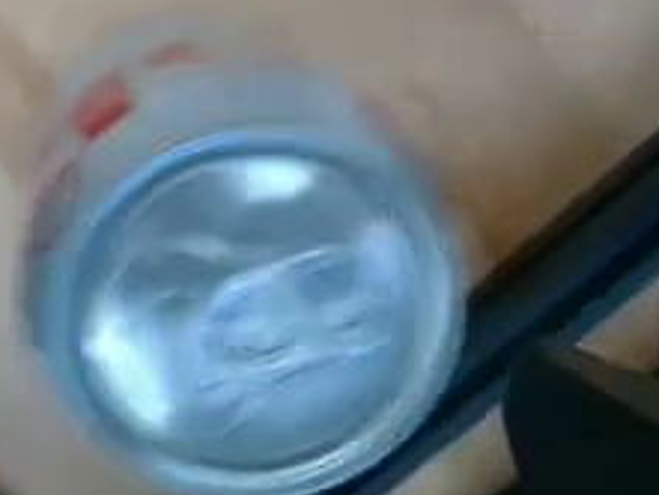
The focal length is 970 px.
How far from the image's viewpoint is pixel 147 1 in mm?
234

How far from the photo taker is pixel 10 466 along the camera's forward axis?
26.8 cm

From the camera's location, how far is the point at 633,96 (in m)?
0.26

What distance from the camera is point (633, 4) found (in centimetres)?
25.3

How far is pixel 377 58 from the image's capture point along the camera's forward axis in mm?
248

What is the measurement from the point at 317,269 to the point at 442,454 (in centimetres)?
15.9

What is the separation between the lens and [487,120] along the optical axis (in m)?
0.26

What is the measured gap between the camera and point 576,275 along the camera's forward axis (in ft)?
0.85

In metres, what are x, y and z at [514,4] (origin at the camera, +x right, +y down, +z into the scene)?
(0.043, -0.059, 0.249)

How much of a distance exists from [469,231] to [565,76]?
4.5 cm

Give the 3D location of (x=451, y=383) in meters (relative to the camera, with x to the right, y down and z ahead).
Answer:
(0.030, 0.035, 0.267)

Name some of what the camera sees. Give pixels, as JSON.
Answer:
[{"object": "upright can", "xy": [240, 308]}]

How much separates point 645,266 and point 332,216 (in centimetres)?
14.9

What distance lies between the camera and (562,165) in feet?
0.86
